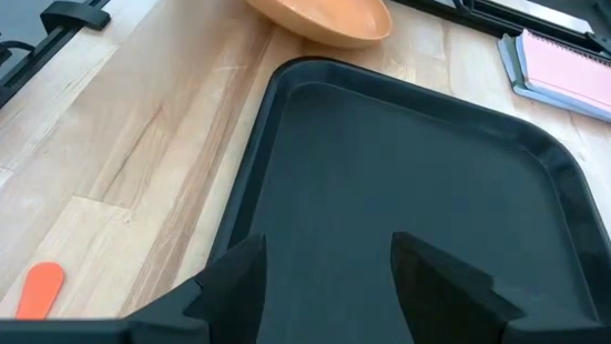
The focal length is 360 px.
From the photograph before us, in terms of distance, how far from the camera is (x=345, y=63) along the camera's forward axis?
0.404 m

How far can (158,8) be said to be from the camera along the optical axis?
0.419 meters

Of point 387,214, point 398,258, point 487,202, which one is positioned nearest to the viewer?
point 398,258

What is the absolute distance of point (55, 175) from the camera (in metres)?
0.266

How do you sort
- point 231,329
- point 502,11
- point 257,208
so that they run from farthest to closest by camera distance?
1. point 502,11
2. point 257,208
3. point 231,329

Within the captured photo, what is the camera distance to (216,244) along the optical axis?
24.3 cm

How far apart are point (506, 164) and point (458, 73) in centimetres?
15.5

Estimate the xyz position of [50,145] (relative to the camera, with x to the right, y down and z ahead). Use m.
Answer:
(-0.205, -0.021, 0.280)

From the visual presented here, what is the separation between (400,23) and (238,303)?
550 mm

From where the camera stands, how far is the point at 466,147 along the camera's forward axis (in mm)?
406

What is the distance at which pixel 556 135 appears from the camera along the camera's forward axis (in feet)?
1.530

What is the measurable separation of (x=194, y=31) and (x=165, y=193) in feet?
0.725

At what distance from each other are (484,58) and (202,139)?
1.443 ft

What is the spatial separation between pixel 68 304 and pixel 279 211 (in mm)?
159

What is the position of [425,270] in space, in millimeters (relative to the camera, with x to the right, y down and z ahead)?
(28, 23, 83)

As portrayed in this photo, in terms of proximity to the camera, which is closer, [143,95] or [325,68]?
[143,95]

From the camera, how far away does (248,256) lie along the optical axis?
8.4 cm

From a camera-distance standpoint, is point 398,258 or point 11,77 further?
point 11,77

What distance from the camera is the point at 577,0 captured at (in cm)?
350.3

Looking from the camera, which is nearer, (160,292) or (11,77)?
(160,292)

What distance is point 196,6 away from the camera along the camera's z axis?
441 mm

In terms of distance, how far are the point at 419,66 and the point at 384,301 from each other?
0.331m

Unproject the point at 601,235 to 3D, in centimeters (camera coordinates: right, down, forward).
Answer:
(28.4, 6.1, 34.6)
